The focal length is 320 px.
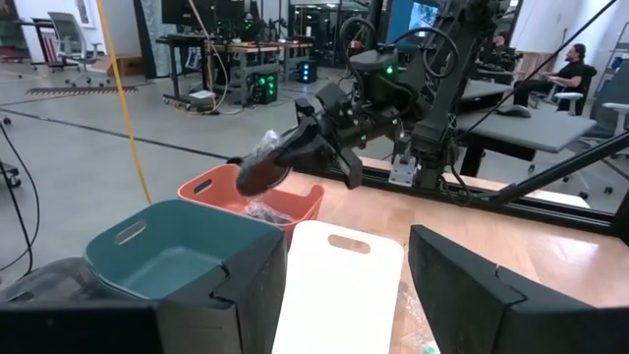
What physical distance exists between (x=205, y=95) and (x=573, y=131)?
4.44 meters

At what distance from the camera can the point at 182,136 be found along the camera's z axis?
11.787 feet

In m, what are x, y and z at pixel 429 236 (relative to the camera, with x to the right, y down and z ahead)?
(0.034, 0.017, 0.095)

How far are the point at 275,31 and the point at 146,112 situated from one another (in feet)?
7.78

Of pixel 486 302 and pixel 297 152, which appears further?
pixel 297 152

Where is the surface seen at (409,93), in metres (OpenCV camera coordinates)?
(0.140, -0.132, 0.481)

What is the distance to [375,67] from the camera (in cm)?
44.1

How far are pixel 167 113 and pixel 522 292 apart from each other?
4.91 m

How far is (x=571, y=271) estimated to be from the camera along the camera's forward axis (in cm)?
49.8

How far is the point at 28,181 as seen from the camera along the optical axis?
243.9 centimetres

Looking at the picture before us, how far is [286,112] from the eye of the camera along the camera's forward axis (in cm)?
481.9

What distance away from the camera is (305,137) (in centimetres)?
46.9

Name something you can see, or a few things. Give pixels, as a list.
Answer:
- orange tray (231,192)

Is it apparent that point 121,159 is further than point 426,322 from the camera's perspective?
Yes

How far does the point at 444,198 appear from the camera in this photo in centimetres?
68.2

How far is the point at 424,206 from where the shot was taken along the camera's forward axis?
663mm

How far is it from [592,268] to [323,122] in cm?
49.3
